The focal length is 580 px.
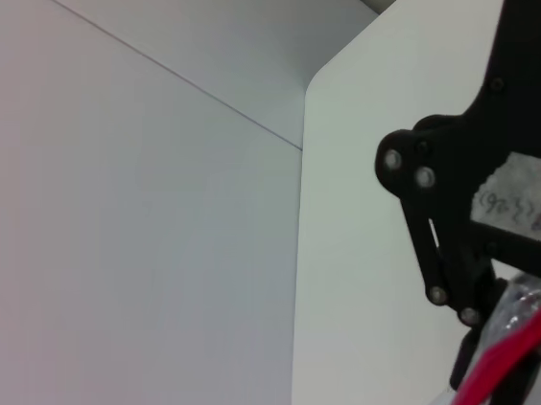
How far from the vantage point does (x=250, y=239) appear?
490 mm

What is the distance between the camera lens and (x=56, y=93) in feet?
1.373

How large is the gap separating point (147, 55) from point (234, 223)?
0.158m

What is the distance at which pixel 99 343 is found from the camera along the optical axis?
1.256 feet

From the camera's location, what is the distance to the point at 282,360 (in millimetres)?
472

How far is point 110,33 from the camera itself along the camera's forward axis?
46.6 centimetres

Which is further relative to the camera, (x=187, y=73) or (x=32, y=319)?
(x=187, y=73)

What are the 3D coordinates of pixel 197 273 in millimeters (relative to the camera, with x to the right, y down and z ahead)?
(-56, 54, 447)

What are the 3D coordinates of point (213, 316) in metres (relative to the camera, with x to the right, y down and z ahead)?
(-0.043, 0.087, 0.444)

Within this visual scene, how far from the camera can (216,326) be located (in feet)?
1.454

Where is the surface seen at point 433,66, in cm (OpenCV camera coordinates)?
(11.2, -9.5, 40.9)

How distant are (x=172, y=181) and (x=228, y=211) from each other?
56mm

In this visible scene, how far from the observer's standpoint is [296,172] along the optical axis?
0.556 metres

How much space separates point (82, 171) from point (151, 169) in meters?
0.055

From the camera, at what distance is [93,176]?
16.39 inches

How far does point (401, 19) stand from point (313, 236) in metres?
0.192

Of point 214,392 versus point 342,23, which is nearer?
point 214,392

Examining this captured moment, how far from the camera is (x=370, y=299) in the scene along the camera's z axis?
0.392 m

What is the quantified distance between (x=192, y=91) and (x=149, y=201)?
0.116 meters

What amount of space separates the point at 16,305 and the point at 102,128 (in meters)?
0.144
